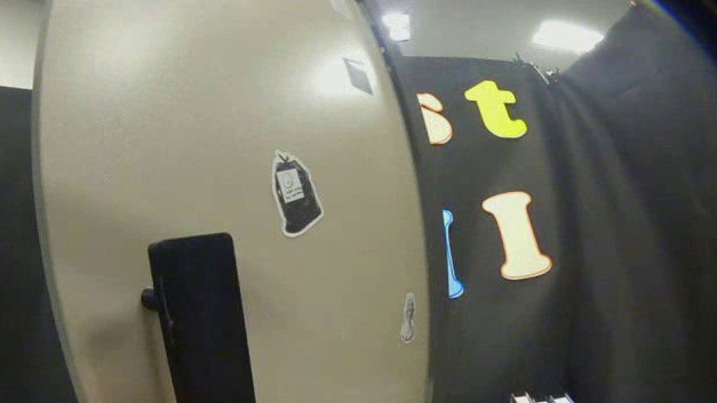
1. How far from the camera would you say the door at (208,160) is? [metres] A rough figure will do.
0.15 metres
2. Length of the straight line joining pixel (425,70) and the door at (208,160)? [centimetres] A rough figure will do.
137 centimetres
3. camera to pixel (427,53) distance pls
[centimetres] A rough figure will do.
143 centimetres
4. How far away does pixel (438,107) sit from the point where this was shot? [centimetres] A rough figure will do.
126 centimetres
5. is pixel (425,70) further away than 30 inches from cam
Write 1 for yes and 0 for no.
1
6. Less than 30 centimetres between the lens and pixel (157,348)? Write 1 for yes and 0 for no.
1
